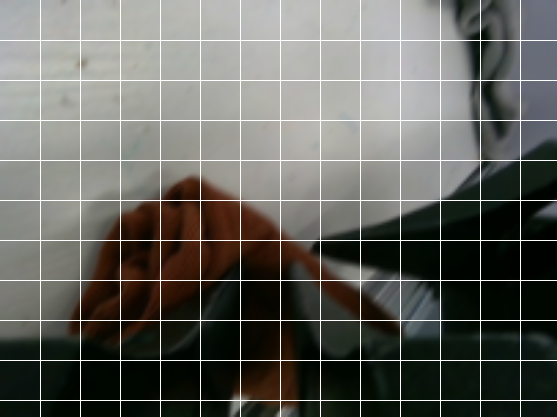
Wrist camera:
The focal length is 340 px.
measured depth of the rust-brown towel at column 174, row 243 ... 4.7 inches
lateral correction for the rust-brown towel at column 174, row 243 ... left 1.2 inches
